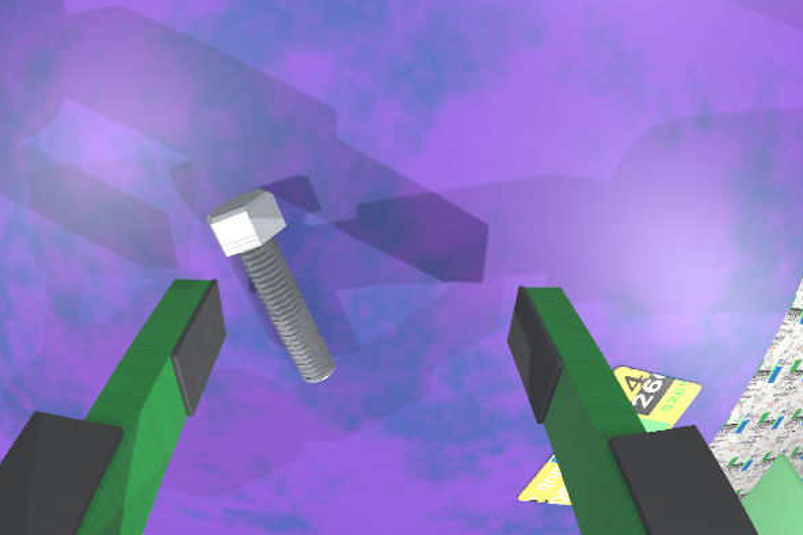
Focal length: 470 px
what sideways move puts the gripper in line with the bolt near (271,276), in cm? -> Just about 2.7 cm to the left.
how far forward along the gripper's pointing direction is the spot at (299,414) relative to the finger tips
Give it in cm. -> The spot at (299,414): 1.8 cm.
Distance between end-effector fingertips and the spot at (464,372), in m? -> 0.054 m, roughly.
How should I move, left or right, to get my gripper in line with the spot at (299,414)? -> Confirmed: left.
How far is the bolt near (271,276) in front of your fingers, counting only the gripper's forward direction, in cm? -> Something like 0.6 cm.
